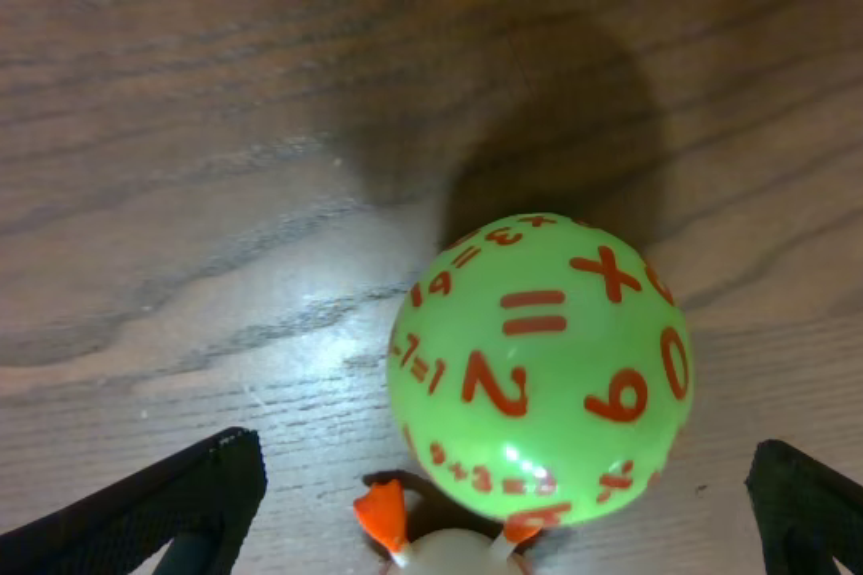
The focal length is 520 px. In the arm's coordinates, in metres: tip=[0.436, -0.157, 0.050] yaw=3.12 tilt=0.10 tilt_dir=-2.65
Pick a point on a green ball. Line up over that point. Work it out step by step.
Green ball: at (540, 377)
Spot straight below the gripper: (500, 475)
Error right in the image ≈ 0.007 m
Error up in the image ≈ 0.022 m
Image right, in the arm's axes = (cos(yaw), sin(yaw)) = (cos(3.12), sin(3.12)) = (-1.000, 0.022)
Image up, in the arm's axes = (-sin(yaw), cos(yaw)) = (-0.022, -1.000)
Move = error right · image right + error up · image up = 0.007 · (-1.000, 0.022) + 0.022 · (-0.022, -1.000) = (-0.007, -0.022) m
Goal = tip + move = (0.436, -0.157) + (-0.007, -0.022) = (0.429, -0.179) m
Distance to move = √((-0.007)² + (-0.022)²) = 0.023 m
Already lined up (within 0.02 m)? 0.023 ≥ 0.02, so no
